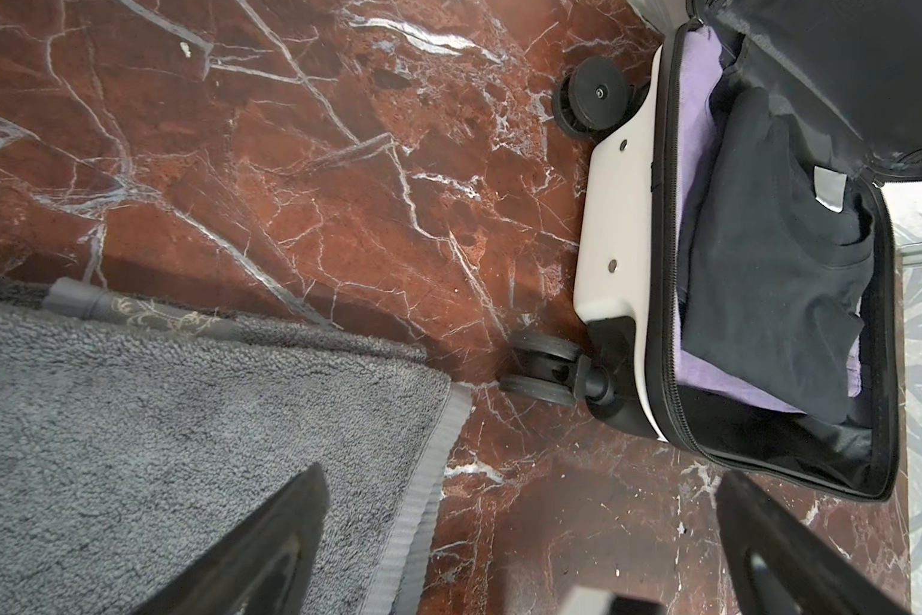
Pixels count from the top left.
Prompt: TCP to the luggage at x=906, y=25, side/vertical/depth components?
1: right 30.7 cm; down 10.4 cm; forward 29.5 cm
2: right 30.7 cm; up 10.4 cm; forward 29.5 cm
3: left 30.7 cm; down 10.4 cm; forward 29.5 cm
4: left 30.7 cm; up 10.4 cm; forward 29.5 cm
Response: 2: right 30.7 cm; up 10.4 cm; forward 29.5 cm

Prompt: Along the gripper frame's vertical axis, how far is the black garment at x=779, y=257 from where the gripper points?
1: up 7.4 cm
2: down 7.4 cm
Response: 2: down 7.4 cm

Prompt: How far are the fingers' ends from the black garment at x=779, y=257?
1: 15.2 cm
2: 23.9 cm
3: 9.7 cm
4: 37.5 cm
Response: 4: 37.5 cm

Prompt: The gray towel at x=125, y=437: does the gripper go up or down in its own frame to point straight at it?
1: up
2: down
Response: 2: down

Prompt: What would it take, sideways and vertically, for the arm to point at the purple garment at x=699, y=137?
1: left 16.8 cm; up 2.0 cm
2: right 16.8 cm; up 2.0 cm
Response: 2: right 16.8 cm; up 2.0 cm

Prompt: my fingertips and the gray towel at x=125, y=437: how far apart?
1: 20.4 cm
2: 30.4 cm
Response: 1: 20.4 cm

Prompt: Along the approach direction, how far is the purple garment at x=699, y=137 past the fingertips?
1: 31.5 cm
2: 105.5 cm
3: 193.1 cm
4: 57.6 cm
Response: 1: 31.5 cm

